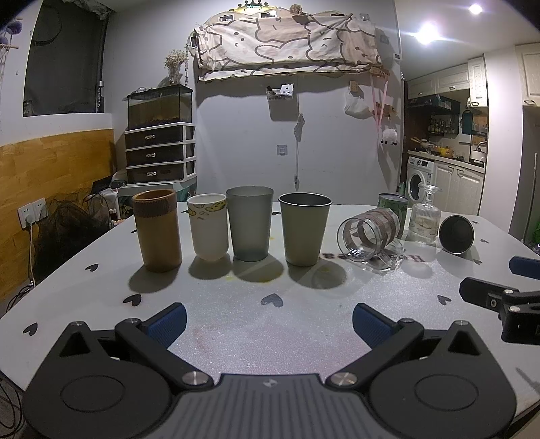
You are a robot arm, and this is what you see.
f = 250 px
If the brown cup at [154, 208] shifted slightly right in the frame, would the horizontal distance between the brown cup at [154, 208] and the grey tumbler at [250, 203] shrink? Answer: Yes
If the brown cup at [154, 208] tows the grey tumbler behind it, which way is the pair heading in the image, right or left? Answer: Left
